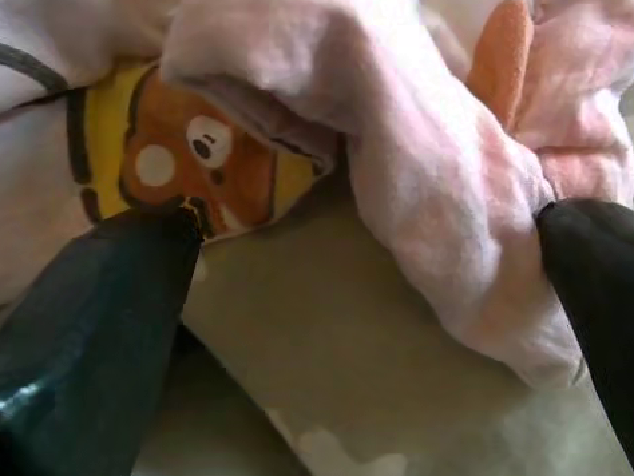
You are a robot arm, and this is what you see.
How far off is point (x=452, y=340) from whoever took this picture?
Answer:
I'd estimate 12.5 centimetres.
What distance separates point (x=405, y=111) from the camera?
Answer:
Roughly 7.7 centimetres.
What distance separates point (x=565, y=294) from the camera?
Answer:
Depth: 9.1 centimetres.
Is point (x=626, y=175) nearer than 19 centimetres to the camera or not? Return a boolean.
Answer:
True
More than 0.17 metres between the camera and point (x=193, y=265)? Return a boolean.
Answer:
False
